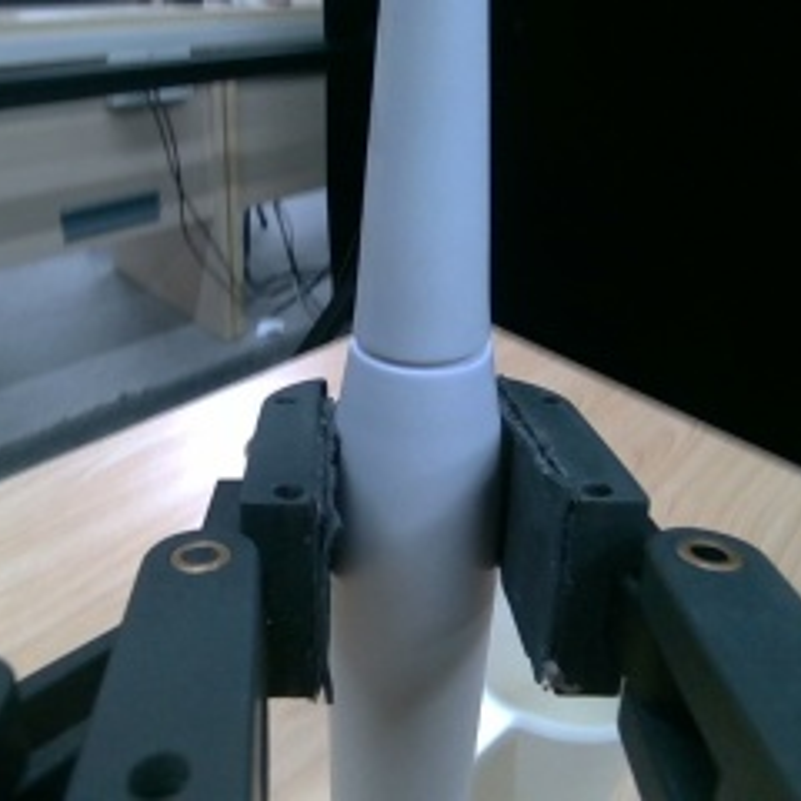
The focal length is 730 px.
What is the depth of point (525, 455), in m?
0.09
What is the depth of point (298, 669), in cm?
7.9
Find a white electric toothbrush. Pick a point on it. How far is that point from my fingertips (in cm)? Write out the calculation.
Where the fingertips would meet: pixel (395, 448), depth ≈ 11.4 cm
White electric toothbrush: pixel (418, 418), depth ≈ 8.8 cm
Ahead = object depth - fingertip depth = 8.8 - 11.4 = -2.6 cm
Right of the fingertips ≈ 0.1 cm
Down from the fingertips ≈ -0.5 cm
Distance = √(ahead² + right² + down²) = √((-2.6)² + 0.1² + (-0.5)²) = 2.6 cm
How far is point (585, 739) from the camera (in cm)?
21.2
